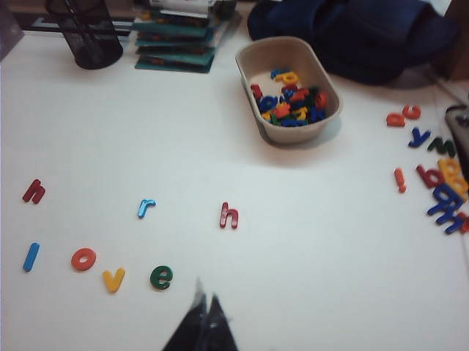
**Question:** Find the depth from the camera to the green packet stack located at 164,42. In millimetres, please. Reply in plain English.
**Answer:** Along the camera's viewing axis, the green packet stack located at 164,42 is 558 millimeters out.

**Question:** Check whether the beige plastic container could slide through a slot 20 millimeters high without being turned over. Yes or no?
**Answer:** No.

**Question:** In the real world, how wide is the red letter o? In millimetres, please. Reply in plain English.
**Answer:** In reality, the red letter o is 25 millimeters wide.

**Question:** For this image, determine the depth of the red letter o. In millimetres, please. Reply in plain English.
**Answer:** The red letter o appears at a camera distance of 369 millimeters.

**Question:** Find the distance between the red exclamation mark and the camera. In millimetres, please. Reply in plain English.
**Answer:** The red exclamation mark lies at roughly 411 millimeters from the camera.

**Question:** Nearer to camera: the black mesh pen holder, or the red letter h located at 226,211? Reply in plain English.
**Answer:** Of the black mesh pen holder and the red letter h located at 226,211, the lower depth value goes to the red letter h.

